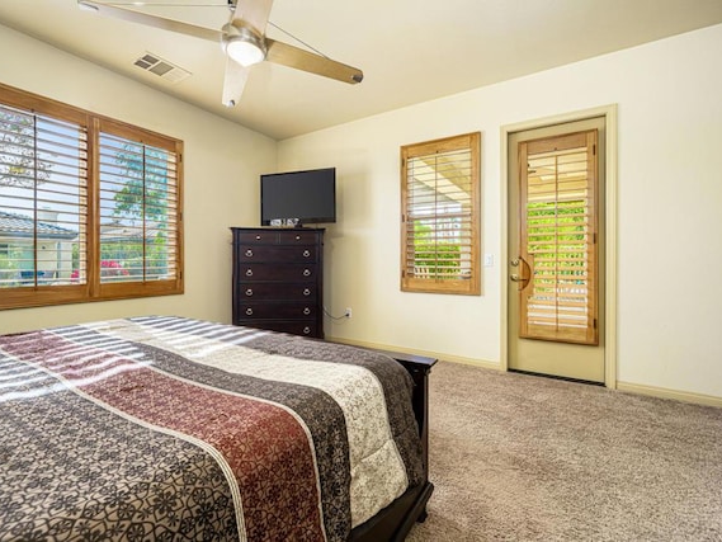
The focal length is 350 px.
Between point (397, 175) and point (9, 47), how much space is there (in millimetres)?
3306

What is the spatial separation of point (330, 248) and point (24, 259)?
2851 millimetres

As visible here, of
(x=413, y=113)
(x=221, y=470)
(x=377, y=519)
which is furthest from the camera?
(x=413, y=113)

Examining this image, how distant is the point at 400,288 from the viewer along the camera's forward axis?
395 cm

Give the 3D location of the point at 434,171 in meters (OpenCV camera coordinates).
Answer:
(0.76, -1.03, 3.70)

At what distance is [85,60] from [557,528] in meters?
4.36

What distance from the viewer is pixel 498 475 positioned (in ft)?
5.78

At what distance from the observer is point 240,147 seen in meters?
4.26

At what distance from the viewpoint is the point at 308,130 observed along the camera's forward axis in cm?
447

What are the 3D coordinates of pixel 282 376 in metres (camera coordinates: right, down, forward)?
(-0.26, 0.34, 1.16)

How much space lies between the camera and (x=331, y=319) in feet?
14.8

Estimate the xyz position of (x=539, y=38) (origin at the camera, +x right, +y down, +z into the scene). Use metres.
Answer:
(1.32, -1.72, 2.65)

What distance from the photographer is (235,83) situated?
213 cm

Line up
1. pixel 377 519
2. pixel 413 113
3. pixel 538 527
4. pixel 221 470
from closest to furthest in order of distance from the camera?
pixel 221 470 → pixel 377 519 → pixel 538 527 → pixel 413 113

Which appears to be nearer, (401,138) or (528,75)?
(528,75)

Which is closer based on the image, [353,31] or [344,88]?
[353,31]

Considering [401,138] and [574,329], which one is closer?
[574,329]

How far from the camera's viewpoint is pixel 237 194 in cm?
423

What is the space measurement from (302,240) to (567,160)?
2633 mm

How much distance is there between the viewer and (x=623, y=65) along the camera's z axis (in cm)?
283

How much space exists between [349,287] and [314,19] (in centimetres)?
273

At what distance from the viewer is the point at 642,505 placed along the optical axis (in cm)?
154

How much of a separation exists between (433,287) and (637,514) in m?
2.41
